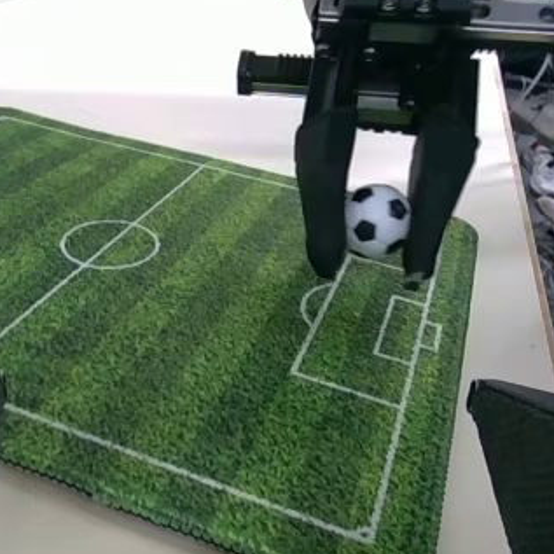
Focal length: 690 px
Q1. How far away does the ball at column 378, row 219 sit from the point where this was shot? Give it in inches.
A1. About 8.8 in from the camera.

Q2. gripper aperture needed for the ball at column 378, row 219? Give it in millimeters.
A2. I'd estimate 21 mm.

